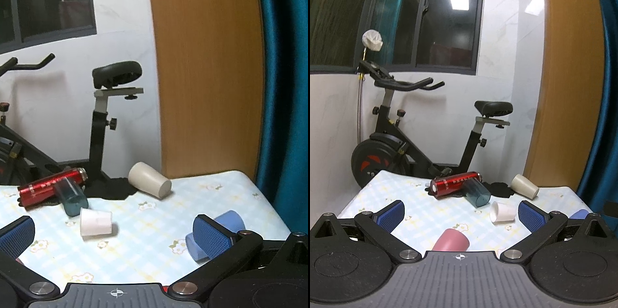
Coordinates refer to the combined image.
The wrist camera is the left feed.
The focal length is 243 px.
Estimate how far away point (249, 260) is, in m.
0.071
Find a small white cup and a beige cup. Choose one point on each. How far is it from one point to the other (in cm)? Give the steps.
Small white cup: at (95, 222), depth ≈ 49.8 cm
Beige cup: at (150, 180), depth ≈ 63.0 cm
Offset across the image ≈ 15.2 cm
Depth offset = 63.0 - 49.8 = 13.2 cm
Distance = sqrt(offset across the image^2 + depth offset^2) = sqrt(15.2^2 + 13.2^2) = 20.1 cm
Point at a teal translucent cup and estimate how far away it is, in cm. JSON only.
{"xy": [70, 198], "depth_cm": 58.3}
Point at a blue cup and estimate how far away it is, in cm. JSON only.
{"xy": [232, 222], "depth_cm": 39.6}
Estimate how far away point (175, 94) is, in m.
0.653
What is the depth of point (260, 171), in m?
0.673
